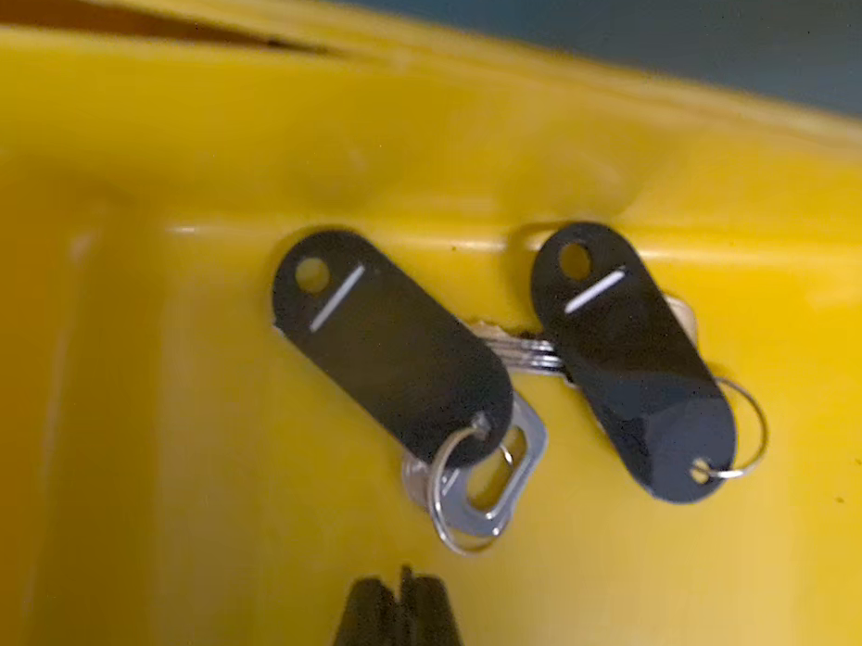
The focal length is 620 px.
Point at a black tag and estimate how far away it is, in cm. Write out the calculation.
Location: (424, 374)
Edges: (289, 251), (498, 445)
Apparent size = √((498 - 289)² + (445 - 251)²) = 285 px
Physical size ≈ 4.9 cm
Distance = focal length · physical size / apparent size = 620 · 4.9 / 285 = 10.7 cm
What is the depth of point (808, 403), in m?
0.119
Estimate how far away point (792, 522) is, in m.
0.115
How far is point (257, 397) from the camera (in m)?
0.113
